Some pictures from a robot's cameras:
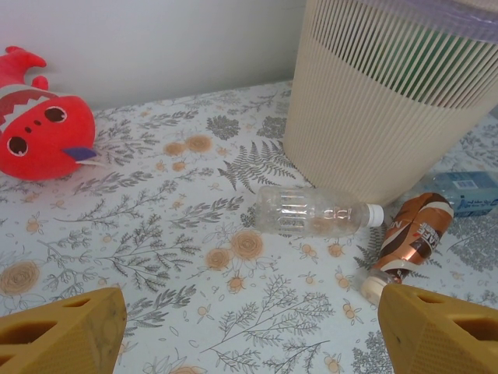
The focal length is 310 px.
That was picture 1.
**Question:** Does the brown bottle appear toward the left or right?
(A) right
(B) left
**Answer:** A

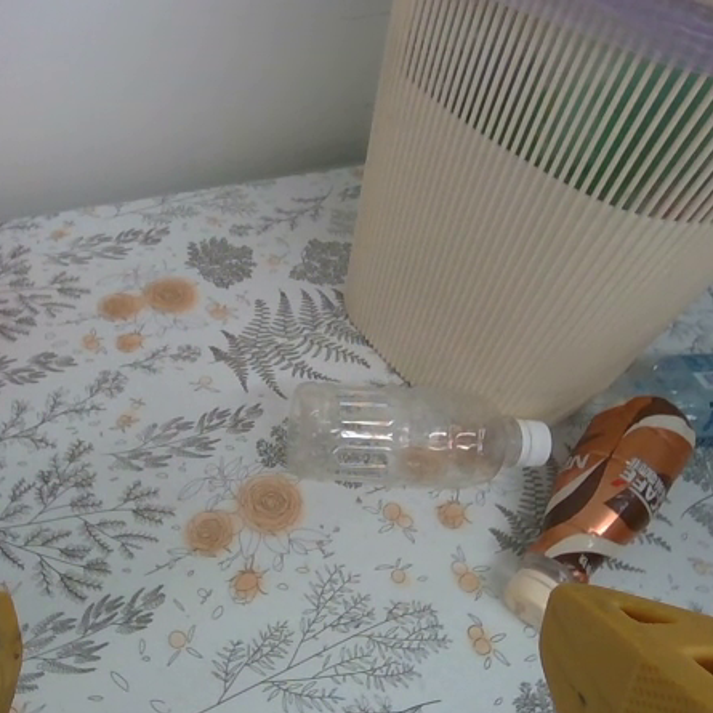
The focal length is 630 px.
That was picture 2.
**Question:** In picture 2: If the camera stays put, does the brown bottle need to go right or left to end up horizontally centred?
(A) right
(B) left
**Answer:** B

